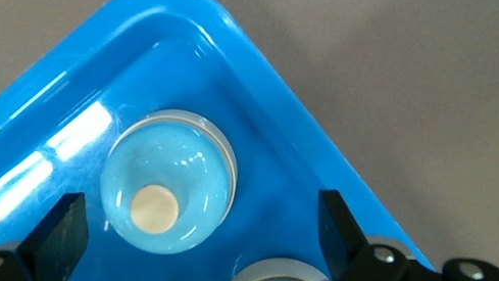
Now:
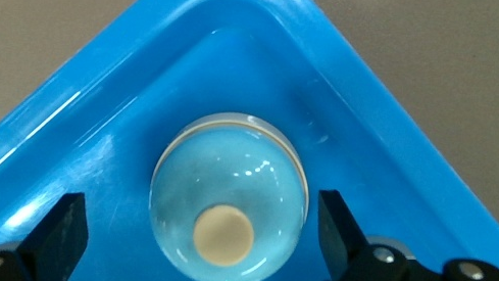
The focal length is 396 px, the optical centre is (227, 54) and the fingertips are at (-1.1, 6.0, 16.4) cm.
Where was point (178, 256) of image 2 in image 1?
[119, 225]
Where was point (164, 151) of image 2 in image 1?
[118, 140]
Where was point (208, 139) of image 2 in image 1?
[152, 131]
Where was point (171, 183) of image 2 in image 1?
[118, 165]
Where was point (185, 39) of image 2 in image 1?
[135, 47]
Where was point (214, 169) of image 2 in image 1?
[151, 156]
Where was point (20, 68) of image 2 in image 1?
out of view
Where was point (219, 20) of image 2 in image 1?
[162, 33]
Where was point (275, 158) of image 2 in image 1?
[206, 150]
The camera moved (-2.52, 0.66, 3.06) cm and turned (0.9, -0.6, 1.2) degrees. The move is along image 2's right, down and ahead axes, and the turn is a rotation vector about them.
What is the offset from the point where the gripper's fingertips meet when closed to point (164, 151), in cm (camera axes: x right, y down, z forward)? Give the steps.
In image 1: (118, 140)
Lens distortion: small
Corrected for the turn = (118, 140) rotated by (-0.9, 0.6, -1.2) degrees = (124, 149)
Parallax in x = 124 − 164 = -40 px
Pixels from centre = 124 − 227 = -103 px
Depth = (focal length × move right − pixels from centre × move ahead) ÷ parallax = (396 × (-2.52) − (-103) × 3.06) ÷ (-40) = (-997.92 − (-315.18)) ÷ (-40) = -682.74 ÷ (-40) = 17.1 cm
Right of the camera = (x − centre x) × depth ÷ focal length = (164 − 227) × 17.1 ÷ 396 = -2.7 cm
Down from the camera = (y − centre y) × depth ÷ focal length = (151 − 54) × 17.1 ÷ 396 = 4.2 cm
From the fingertips = (right, down, depth) − fingertips = (-2.7, 4.2, 17.1) − (-1.1, 6.0, 16.4) = (-1.6, -1.8, 0.7) cm
Would closing now pinch that exact spot? maybe
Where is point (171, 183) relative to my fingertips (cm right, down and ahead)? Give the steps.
In image 1: (118, 165)
Lens distortion: small
Corrected for the turn = (118, 165) rotated by (-0.9, 0.6, -1.2) degrees = (124, 174)
Parallax in x = 124 − 171 = -47 px
Pixels from centre = 124 − 227 = -103 px
Depth = (focal length × move right − pixels from centre × move ahead) ÷ parallax = (396 × (-2.52) − (-103) × 3.06) ÷ (-47) = (-997.92 − (-315.18)) ÷ (-47) = -682.74 ÷ (-47) = 14.5 cm
Right of the camera = (x − centre x) × depth ÷ focal length = (171 − 227) × 14.5 ÷ 396 = -2.1 cm
Down from the camera = (y − centre y) × depth ÷ focal length = (183 − 54) × 14.5 ÷ 396 = 4.7 cm
From the fingertips = (right, down, depth) − fingertips = (-2.1, 4.7, 14.5) − (-1.1, 6.0, 16.4) = (-1.0, -1.3, -1.9) cm
Would closing now pinch that exact spot? maybe
